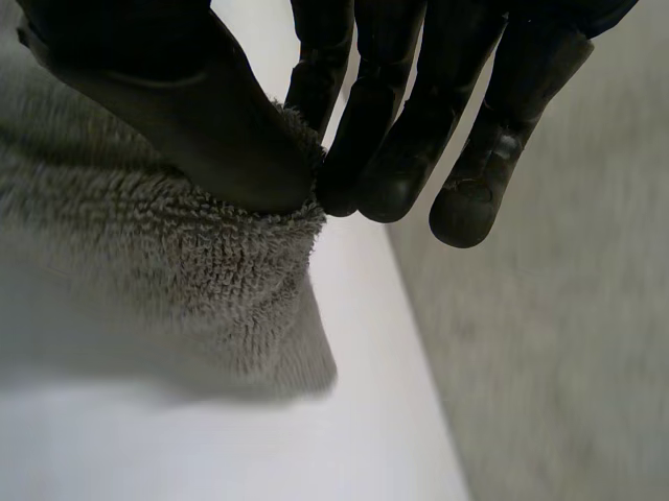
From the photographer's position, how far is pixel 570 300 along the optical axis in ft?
1.83

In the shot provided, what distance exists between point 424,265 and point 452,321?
0.10 metres

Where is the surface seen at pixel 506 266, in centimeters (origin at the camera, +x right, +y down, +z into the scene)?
(25.5, 2.9, 59.7)

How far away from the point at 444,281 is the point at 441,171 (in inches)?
6.70

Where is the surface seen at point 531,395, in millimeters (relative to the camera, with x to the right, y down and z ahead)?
(285, 211, 581)

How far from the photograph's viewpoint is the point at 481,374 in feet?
2.01

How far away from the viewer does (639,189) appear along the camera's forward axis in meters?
0.52

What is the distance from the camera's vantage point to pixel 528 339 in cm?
58.3

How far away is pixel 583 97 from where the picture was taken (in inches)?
21.61

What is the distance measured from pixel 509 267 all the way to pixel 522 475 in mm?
299

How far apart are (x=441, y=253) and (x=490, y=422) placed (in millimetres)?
261

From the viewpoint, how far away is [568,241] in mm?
559

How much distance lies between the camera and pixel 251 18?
1.860 feet

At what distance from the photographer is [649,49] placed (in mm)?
515

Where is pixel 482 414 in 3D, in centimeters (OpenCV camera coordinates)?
(22.7, 25.2, 61.3)

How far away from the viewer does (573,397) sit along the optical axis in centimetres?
55.6

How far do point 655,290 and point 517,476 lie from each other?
1.045 feet

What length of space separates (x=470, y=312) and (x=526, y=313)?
0.08m
